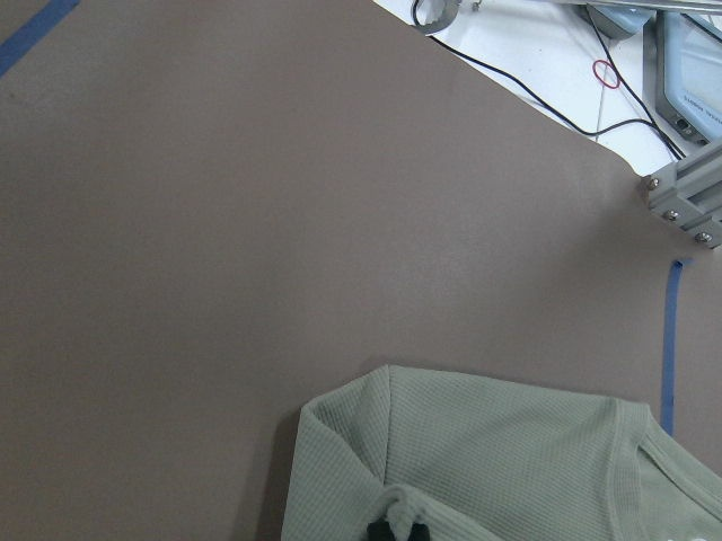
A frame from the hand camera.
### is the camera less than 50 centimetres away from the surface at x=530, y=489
yes

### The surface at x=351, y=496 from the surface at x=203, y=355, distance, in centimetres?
8.3 centimetres

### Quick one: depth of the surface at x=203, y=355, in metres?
0.220 metres

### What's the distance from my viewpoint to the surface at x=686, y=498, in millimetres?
294 millimetres

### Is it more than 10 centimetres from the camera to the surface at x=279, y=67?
yes

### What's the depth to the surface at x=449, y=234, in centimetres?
29.8 centimetres

